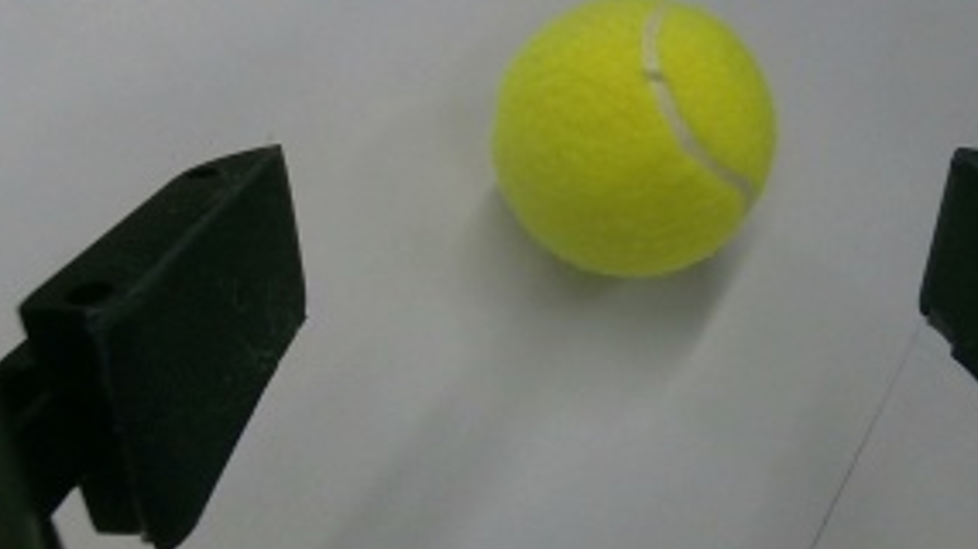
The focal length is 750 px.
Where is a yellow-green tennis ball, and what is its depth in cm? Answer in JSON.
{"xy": [633, 114], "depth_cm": 14.9}
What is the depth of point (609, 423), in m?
0.178
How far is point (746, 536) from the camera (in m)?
0.171
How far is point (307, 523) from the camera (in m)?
0.154
